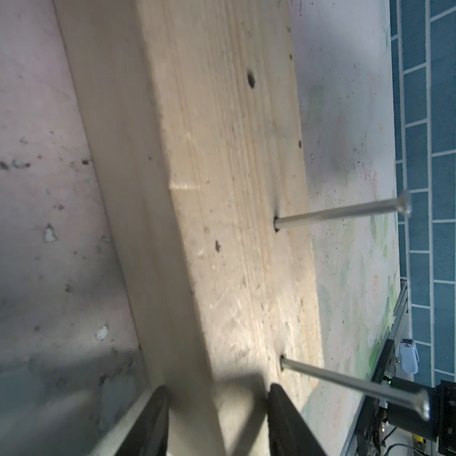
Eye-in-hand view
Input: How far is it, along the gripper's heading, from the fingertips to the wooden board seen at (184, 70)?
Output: 2.1 cm.
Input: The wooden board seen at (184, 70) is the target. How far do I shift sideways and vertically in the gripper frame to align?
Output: Left by 0.9 cm, then up by 9.6 cm.
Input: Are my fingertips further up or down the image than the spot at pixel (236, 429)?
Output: Up.
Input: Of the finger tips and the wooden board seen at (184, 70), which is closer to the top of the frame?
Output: The wooden board seen at (184, 70).
